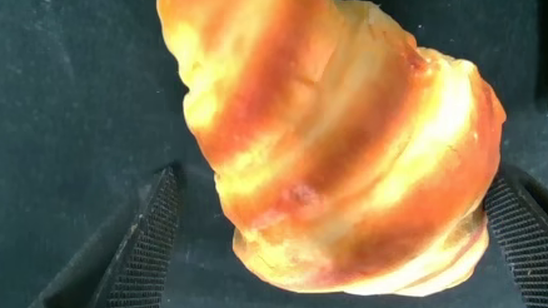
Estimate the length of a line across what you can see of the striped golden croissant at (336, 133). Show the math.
Physical size ~ 7.5 cm
Edges: (193, 133), (499, 133)
Size in the image = 499 - 193 = 306 px
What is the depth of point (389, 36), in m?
0.087
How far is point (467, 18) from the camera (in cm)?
10.7
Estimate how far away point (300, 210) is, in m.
0.093
